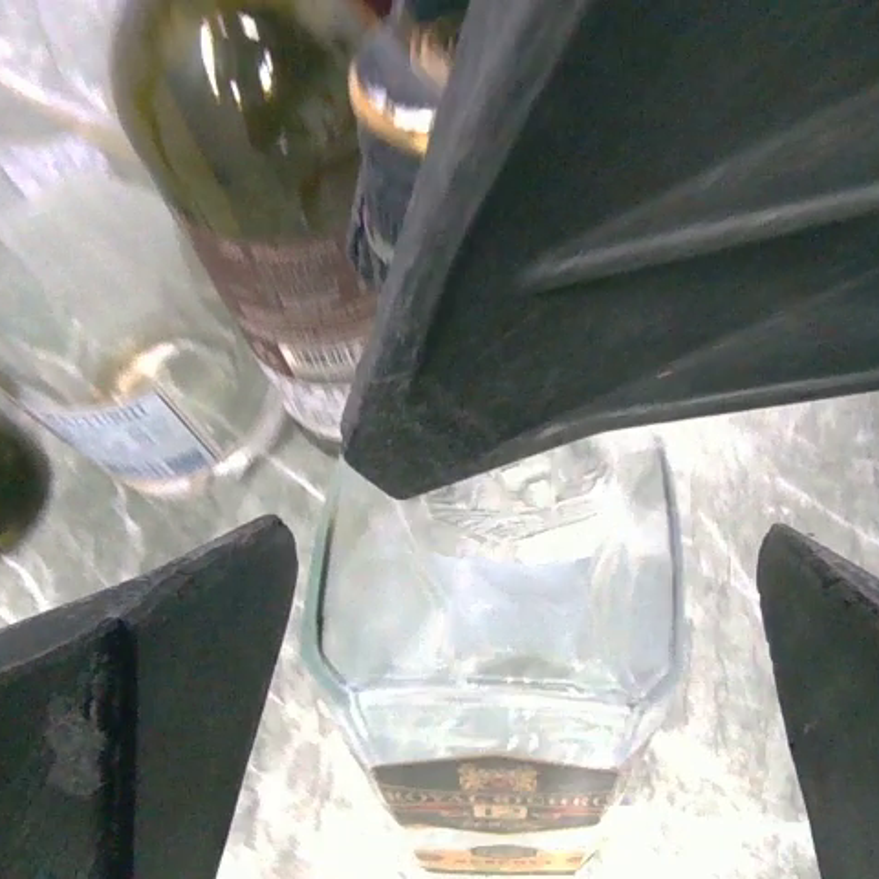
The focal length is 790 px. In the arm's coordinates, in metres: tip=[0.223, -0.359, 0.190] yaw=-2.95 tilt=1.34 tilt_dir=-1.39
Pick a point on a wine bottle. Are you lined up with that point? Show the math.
Wine bottle: at (226, 65)
Where the gripper would land if lowered vertically: (524, 536)
Offset right in the image ≈ -0.070 m
Offset up in the image ≈ 0.104 m
Image right, in the arm's axes = (cos(yaw), sin(yaw)) = (cos(-2.95), sin(-2.95)) = (-0.982, -0.190)
Image up, in the arm's axes = (-sin(yaw), cos(yaw)) = (0.190, -0.982)
Move = offset right × image right + offset up × image up = -0.070 × (-0.982, -0.190) + 0.104 × (0.190, -0.982) = (0.089, -0.089) m
Target = tip + move = (0.223, -0.359) + (0.089, -0.089) = (0.312, -0.448) m
Distance to move = √(0.089² + (-0.089)²) = 0.126 m
Lined up (within 0.02 m)? 0.126 ≥ 0.02, so no
